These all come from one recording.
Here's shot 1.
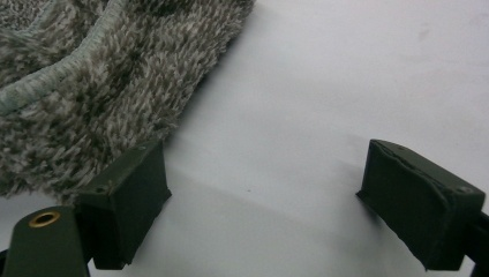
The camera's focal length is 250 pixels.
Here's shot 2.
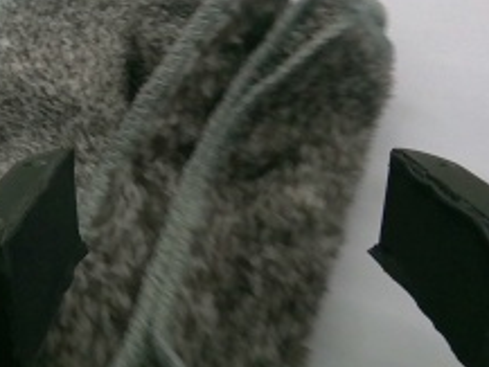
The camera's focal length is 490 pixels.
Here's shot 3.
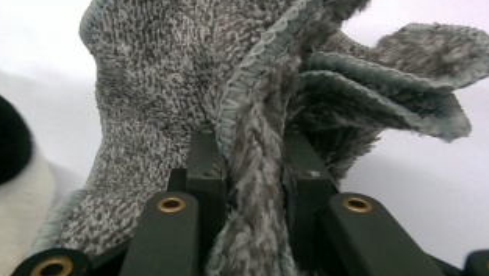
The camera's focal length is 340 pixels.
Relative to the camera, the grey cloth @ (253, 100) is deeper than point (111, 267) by 2.2cm.
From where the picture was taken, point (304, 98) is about 10.3cm away.
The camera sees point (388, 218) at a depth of 6.9cm.
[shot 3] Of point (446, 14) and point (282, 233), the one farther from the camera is point (446, 14).
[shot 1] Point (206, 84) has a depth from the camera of 12.8cm.
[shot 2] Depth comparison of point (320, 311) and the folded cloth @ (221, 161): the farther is point (320, 311).
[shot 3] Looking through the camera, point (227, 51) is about 9.6cm away.
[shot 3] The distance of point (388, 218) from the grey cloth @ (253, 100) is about 4.0cm.
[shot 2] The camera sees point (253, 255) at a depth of 11.4cm.
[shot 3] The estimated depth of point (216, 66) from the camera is 10.2cm.
